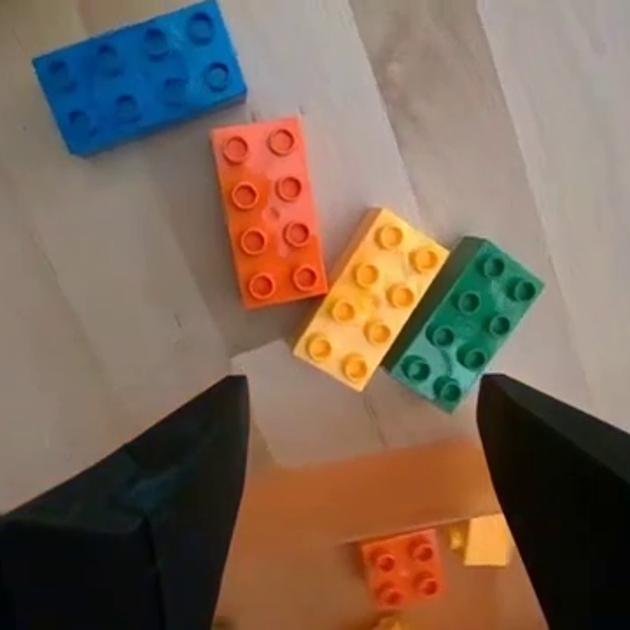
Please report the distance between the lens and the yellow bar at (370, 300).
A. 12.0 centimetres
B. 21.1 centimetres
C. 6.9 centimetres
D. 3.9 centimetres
B.
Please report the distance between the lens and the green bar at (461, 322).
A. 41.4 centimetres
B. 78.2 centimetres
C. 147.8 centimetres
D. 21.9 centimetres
D.
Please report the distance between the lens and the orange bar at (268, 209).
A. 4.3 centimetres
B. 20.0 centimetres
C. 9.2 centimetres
B.
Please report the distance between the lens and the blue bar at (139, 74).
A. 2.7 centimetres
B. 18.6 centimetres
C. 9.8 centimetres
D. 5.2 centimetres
B.
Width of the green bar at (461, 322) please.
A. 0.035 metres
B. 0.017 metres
A.
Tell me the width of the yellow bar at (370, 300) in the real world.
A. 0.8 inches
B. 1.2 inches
B.
